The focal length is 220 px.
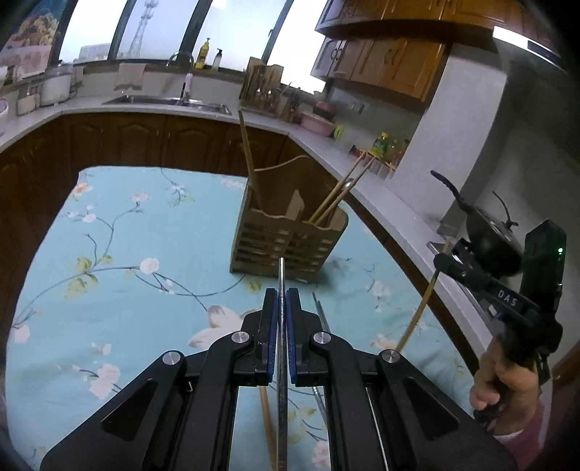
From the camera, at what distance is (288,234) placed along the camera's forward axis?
1.001 ft

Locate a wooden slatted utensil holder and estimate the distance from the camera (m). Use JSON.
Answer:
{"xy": [286, 239], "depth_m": 0.311}

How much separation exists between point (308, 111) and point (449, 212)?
1.403m

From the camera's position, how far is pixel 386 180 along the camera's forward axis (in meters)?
0.974

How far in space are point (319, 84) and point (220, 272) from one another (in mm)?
2044

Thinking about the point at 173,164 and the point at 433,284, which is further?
the point at 173,164

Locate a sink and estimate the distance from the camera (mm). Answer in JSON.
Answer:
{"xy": [170, 100], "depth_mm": 1167}

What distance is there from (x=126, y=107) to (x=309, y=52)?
1560 mm

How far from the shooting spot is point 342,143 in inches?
48.82

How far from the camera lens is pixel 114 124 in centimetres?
84.6

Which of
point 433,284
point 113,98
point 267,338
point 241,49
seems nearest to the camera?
point 267,338

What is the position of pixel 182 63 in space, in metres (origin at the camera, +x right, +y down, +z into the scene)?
(-0.706, -1.267, 1.141)

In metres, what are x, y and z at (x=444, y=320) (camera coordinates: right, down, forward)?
(0.401, 0.200, 0.405)

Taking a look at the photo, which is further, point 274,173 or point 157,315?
point 274,173

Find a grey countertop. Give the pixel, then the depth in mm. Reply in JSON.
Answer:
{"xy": [398, 212], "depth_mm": 711}

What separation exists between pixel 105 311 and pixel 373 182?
3.317 feet

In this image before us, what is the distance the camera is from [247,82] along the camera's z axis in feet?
4.106

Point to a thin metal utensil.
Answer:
(281, 275)

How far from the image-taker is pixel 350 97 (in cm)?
150.2

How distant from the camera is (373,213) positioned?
657 millimetres

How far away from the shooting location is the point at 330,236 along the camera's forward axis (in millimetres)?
315

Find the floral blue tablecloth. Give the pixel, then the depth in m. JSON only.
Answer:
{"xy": [120, 232], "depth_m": 0.309}

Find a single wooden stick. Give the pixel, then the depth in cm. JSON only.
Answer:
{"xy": [250, 163], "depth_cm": 24.7}
